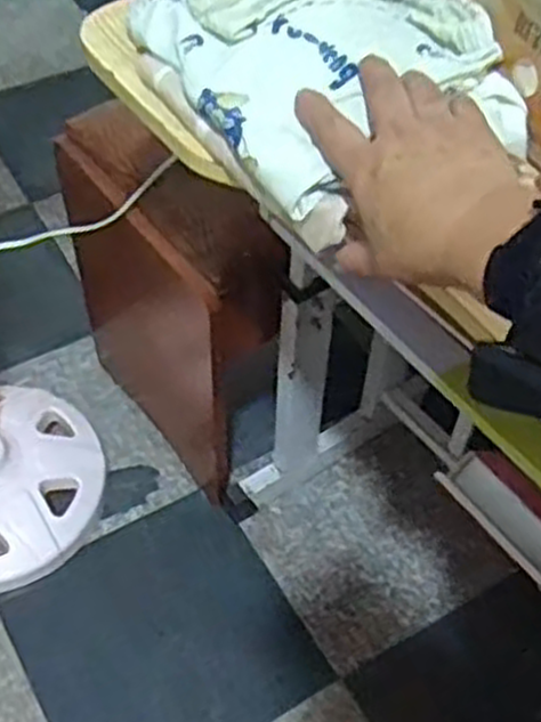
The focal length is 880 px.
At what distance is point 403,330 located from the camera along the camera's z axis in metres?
0.62

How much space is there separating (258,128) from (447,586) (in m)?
0.74

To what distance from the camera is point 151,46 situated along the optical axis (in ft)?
1.90

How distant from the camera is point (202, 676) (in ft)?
3.31

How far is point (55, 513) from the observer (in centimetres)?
107.5

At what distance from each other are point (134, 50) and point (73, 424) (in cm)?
65.6

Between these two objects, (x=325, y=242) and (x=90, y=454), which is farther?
(x=90, y=454)

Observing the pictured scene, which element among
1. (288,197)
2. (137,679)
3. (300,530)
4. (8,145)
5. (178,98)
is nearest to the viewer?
(288,197)

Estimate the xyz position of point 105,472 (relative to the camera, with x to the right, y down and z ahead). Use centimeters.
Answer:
(-21.3, 14.5, 113.7)

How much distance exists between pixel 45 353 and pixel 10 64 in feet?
2.29

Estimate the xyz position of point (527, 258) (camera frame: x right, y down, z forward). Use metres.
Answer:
(0.105, -0.042, 0.357)

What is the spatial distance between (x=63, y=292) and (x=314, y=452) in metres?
0.47

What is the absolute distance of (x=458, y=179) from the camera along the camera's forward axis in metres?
0.42

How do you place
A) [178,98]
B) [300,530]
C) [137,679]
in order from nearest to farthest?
[178,98] < [137,679] < [300,530]

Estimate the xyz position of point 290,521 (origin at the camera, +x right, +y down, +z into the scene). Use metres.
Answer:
(0.026, 0.208, 1.123)

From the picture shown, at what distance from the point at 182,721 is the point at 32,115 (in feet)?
3.67

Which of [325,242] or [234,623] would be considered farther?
[234,623]

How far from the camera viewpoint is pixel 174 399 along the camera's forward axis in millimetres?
1170

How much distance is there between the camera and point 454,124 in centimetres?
44.7

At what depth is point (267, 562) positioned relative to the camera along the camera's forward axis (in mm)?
1087

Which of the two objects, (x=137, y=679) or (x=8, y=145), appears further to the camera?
(x=8, y=145)

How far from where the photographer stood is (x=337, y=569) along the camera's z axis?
108.0 cm

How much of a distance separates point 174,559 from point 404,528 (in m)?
0.30
